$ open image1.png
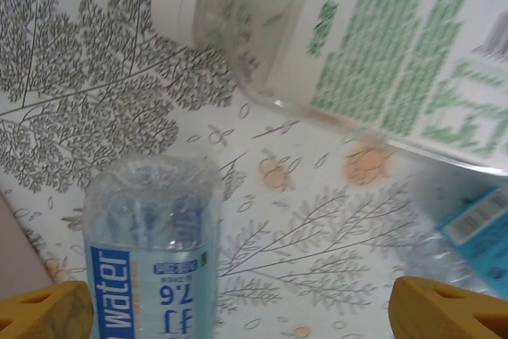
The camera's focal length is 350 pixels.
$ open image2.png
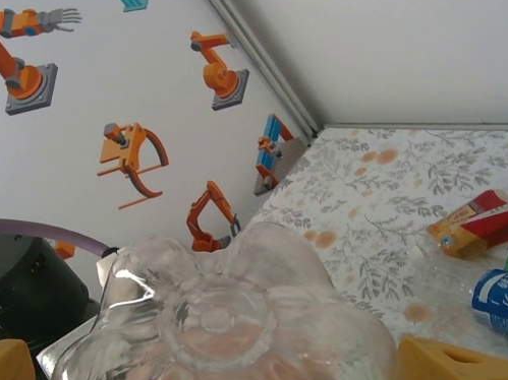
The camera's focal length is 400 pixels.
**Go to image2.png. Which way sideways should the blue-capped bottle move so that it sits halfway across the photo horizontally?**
Left.

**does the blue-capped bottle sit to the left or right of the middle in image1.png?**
Left.

